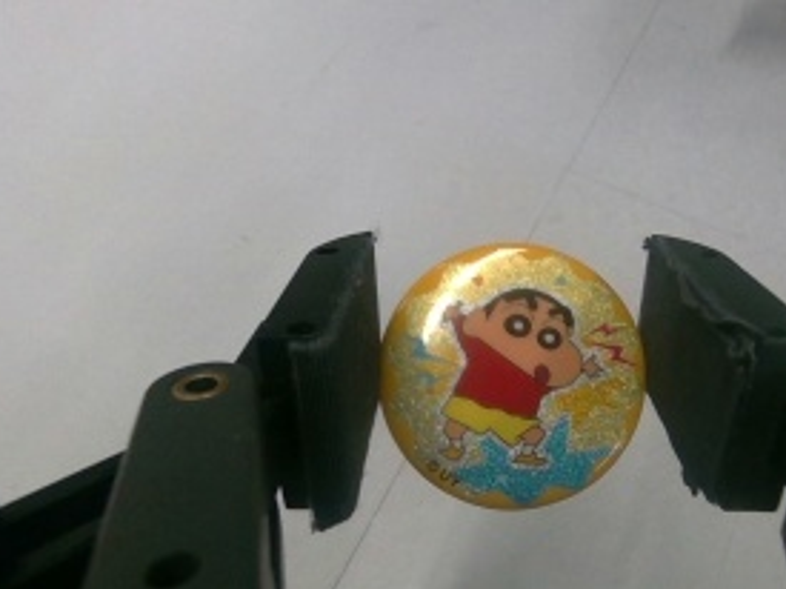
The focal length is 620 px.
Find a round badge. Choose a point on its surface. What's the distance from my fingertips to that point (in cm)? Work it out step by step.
Where the fingertips would meet: at (496, 316), depth: about 10.8 cm
Round badge: at (513, 393), depth: about 8.9 cm
Forward = object depth - fingertip depth = 8.9 - 10.8 = -1.9 cm
Right of the fingertips: about 0.2 cm
Down from the fingertips: about 1.2 cm
Straight-line distance = sqrt(forward^2 + right^2 + down^2) = sqrt((-1.9)^2 + 0.2^2 + 1.2^2) = 2.3 cm
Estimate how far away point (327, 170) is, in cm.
23.0
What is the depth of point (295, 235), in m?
0.216
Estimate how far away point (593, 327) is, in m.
0.092
